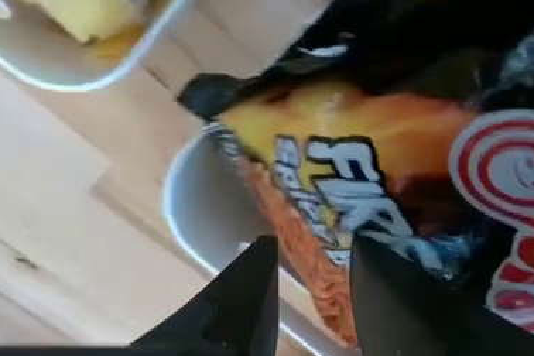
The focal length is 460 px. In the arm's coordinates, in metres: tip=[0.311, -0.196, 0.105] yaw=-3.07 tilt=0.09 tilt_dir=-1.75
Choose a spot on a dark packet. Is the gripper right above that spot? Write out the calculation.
Dark packet: pixel (382, 226)
Where the gripper would land: (315, 252)
Gap right in the picture ≈ 0.014 m
Gap up in the picture ≈ 0.010 m
Picture right, in the arm's axes = (cos(yaw), sin(yaw)) = (cos(-3.07), sin(-3.07)) = (-0.997, -0.072)
Picture up, in the arm's axes = (-sin(yaw), cos(yaw)) = (0.072, -0.997)
Move = gap right * picture right + gap up * picture up = 0.014 * (-0.997, -0.072) + 0.010 * (0.072, -0.997) = (-0.013, -0.011) m
Target = tip + move = (0.311, -0.196) + (-0.013, -0.011) = (0.298, -0.207) m
Length of the move = sqrt((-0.013)^2 + (-0.011)^2) = 0.017 m
Lined up (within 0.02 m)? 0.017 < 0.02, so yes
